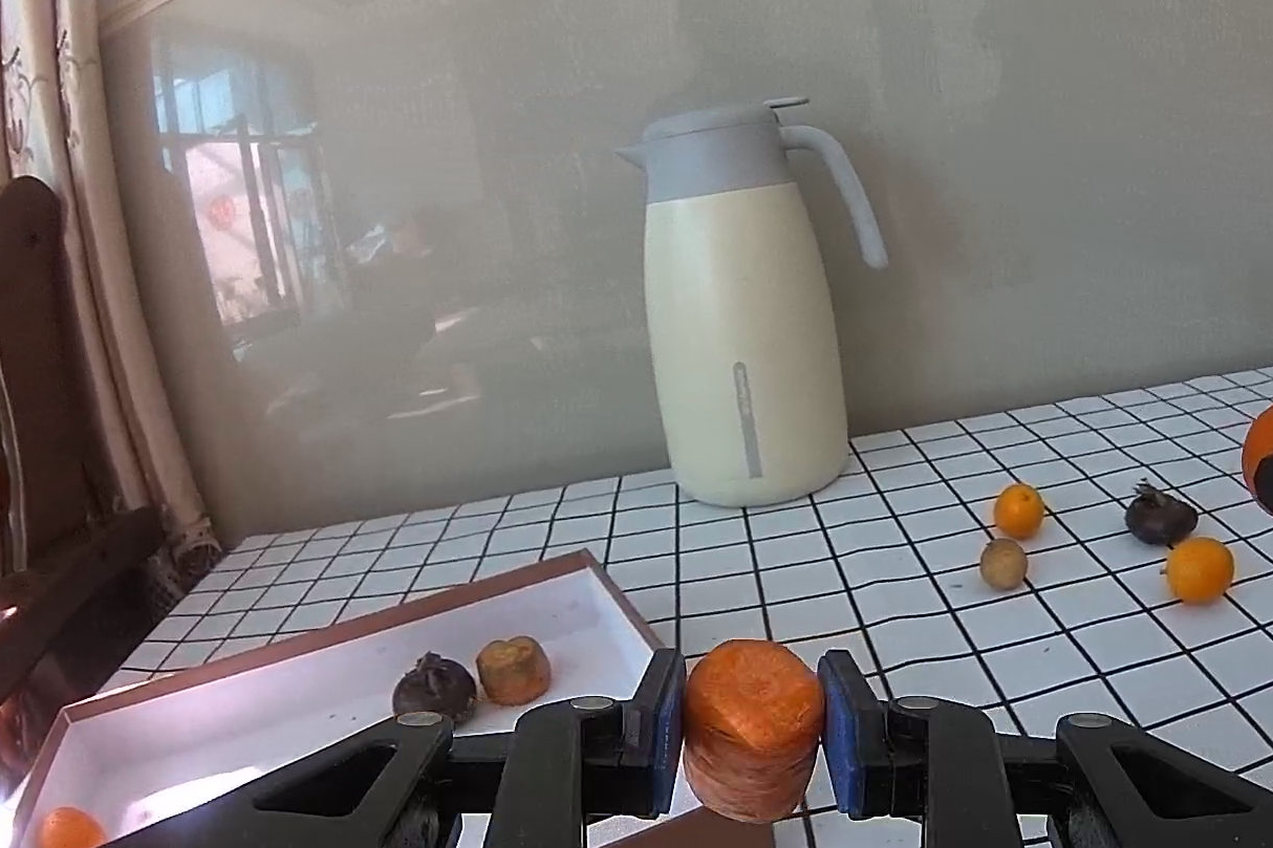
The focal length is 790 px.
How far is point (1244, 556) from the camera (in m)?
0.387
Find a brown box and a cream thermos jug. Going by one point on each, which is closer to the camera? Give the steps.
Brown box: pixel (252, 733), depth ≈ 34.7 cm
Cream thermos jug: pixel (745, 345), depth ≈ 50.9 cm
Compare the depths: 34.7 < 50.9
Closer to the camera: brown box
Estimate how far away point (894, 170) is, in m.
0.612
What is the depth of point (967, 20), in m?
0.568
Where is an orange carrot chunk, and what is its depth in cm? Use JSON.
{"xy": [752, 696], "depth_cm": 13.6}
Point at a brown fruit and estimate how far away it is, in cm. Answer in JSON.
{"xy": [1004, 562], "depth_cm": 39.8}
